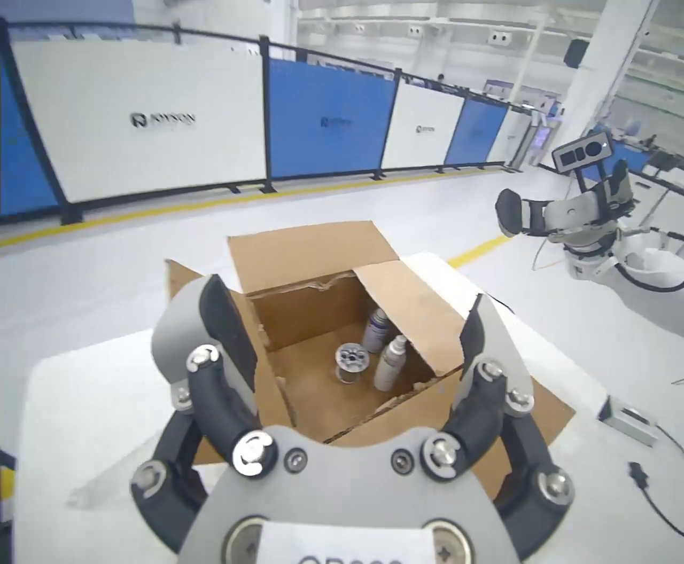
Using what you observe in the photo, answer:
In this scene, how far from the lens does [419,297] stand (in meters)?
0.446

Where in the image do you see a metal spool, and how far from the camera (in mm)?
[351, 363], 436 mm

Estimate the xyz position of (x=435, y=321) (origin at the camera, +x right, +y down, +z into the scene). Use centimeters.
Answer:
(14.3, 6.2, 41.0)

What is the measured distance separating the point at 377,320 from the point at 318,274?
136 millimetres

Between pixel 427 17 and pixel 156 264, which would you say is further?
pixel 427 17

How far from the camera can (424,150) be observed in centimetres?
306.2

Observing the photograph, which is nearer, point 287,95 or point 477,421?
point 477,421

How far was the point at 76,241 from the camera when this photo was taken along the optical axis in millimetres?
1539

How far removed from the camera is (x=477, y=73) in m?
4.435

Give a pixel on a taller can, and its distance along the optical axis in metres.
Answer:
(377, 331), 0.475 metres

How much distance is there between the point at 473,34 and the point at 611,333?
17.739 feet

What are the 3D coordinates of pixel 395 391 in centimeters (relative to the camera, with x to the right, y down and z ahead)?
(8.8, 19.7, 45.8)

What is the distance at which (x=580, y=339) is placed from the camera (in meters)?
1.459

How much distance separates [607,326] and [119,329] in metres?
2.770

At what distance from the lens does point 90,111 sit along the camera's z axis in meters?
1.435

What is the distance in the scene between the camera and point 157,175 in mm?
1812

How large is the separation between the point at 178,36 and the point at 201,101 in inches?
14.42

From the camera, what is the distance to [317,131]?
2.264 metres

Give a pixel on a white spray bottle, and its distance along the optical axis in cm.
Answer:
[390,363], 40.7 cm

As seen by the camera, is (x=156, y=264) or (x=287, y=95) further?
(x=287, y=95)
